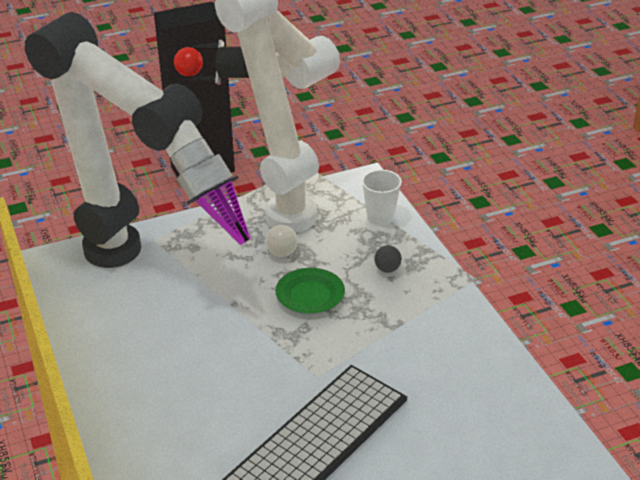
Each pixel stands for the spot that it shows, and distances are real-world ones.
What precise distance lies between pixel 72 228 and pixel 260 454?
78.00 inches

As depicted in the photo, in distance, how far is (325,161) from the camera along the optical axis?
13.083 ft

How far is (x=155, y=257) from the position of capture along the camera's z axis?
2.339 metres

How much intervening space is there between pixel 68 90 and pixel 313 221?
608 mm

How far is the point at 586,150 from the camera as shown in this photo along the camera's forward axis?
13.210 ft

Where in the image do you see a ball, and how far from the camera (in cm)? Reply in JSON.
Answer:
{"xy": [387, 258], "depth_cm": 225.4}

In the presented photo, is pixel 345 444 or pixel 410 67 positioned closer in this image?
pixel 345 444

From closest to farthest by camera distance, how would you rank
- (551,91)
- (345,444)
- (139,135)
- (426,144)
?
(345,444)
(139,135)
(426,144)
(551,91)

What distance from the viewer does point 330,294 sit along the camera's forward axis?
7.327ft

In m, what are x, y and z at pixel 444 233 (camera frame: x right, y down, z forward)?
(0.409, -0.021, 3.655)

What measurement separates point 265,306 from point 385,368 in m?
0.290

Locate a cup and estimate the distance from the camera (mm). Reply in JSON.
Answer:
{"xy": [381, 195], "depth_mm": 2352}

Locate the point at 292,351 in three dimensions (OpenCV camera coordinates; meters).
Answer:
(-0.052, 0.212, 2.114)

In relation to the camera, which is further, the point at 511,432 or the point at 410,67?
the point at 410,67

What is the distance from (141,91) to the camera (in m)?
2.075

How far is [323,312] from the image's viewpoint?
2199mm

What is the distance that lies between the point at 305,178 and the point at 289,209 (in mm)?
82

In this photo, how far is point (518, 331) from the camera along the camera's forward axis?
129.35 inches

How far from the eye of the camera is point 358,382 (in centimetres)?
202.5
